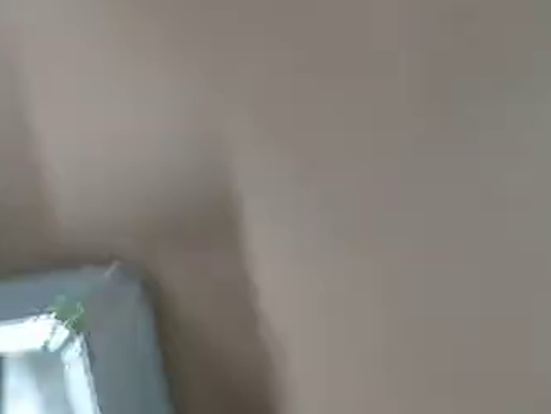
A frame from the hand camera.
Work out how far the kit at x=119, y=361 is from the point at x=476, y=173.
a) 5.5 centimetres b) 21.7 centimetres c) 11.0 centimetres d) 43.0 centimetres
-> b
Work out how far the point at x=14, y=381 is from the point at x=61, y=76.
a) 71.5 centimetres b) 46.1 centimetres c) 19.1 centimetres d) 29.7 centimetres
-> c
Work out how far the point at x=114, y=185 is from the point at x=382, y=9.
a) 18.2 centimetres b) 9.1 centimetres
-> a
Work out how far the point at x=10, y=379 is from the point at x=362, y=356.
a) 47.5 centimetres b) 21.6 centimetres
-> b
